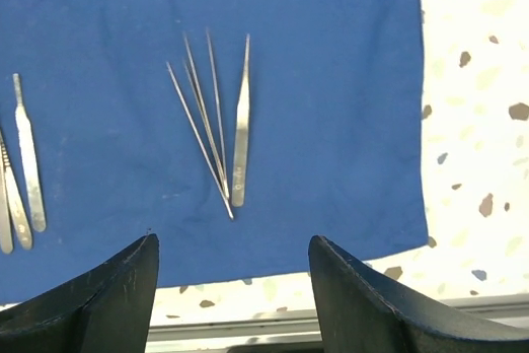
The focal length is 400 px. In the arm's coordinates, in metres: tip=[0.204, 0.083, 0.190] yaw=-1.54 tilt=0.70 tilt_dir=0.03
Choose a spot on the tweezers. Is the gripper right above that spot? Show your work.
Tweezers: pixel (239, 136)
Where the gripper would land: (235, 182)
Gap right in the image ≈ 0.003 m
Gap up in the image ≈ 0.037 m
Image right, in the arm's axes = (cos(yaw), sin(yaw)) = (cos(-1.54), sin(-1.54)) = (0.031, -1.000)
Image up, in the arm's axes = (-sin(yaw), cos(yaw)) = (1.000, 0.031)
Move = gap right · image right + gap up · image up = 0.003 · (0.031, -1.000) + 0.037 · (1.000, 0.031) = (0.037, -0.002) m
Goal = tip + move = (0.204, 0.083) + (0.037, -0.002) = (0.241, 0.081) m
Length of the move = √(0.037² + (-0.002)²) = 0.037 m
Lined up (within 0.02 m)? 0.037 ≥ 0.02, so no
